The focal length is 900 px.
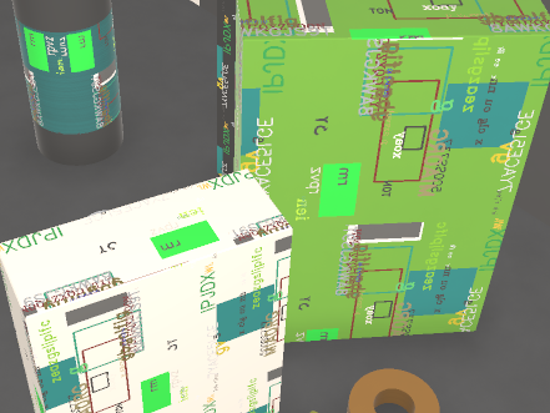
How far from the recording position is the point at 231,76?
2.642ft

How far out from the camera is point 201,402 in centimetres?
60.9

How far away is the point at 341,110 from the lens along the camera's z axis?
0.590 metres

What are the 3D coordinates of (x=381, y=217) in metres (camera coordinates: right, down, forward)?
(0.078, 0.008, 0.662)

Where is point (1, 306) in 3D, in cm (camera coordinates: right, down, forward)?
(-23.1, 8.5, 76.8)

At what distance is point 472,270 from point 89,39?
397 millimetres

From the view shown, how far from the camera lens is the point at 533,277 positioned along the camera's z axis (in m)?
0.817

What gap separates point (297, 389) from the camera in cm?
71.7

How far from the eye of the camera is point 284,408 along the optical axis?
0.703 metres

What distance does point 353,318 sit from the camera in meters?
0.739

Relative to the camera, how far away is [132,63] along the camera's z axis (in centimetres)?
104.3

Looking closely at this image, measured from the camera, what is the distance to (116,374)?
0.546 m

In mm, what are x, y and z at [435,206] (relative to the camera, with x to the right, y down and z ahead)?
(119, 0, 660)
